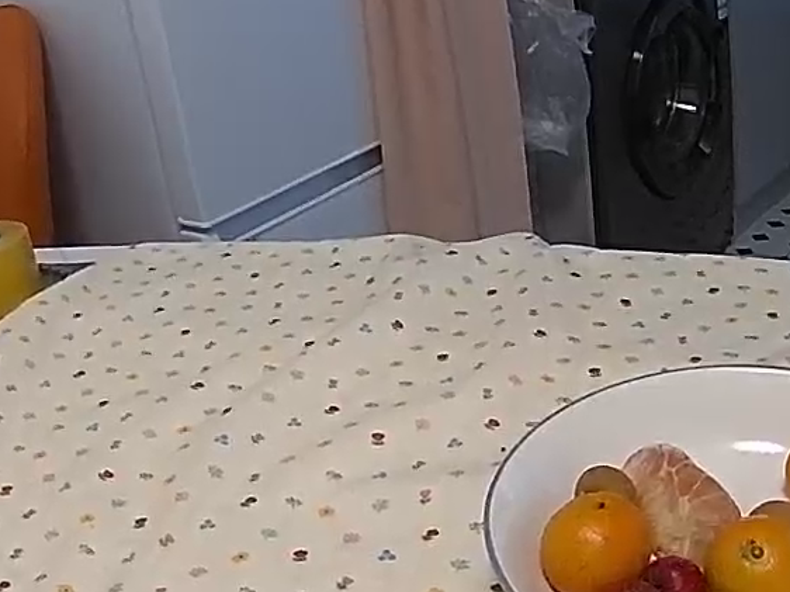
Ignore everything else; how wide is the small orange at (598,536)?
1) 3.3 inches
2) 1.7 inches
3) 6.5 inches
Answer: 2
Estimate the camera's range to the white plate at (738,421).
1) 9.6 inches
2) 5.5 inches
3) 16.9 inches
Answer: 3
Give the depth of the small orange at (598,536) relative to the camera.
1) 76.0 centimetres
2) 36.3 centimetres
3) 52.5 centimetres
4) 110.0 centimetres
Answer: 2
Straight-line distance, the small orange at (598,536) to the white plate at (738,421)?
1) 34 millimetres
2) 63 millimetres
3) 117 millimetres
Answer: 3
